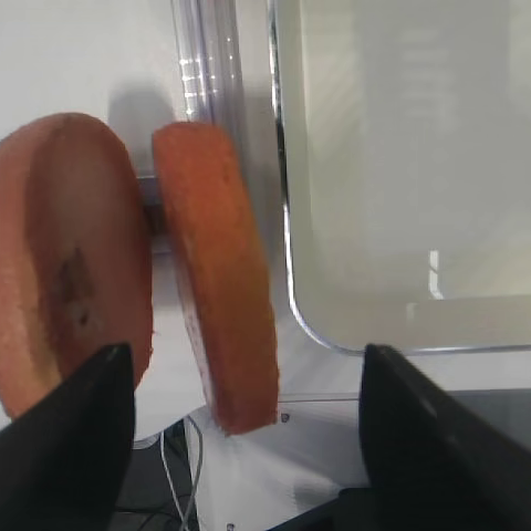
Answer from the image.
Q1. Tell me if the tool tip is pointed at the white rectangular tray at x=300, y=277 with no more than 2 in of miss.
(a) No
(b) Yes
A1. (b) Yes

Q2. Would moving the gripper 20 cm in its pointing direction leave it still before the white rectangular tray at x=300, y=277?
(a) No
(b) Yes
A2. (a) No

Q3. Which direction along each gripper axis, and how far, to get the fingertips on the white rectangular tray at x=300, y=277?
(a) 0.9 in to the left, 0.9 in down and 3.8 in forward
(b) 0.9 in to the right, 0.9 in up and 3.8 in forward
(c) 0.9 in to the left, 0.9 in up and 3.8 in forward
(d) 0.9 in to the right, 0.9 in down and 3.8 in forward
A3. (d) 0.9 in to the right, 0.9 in down and 3.8 in forward

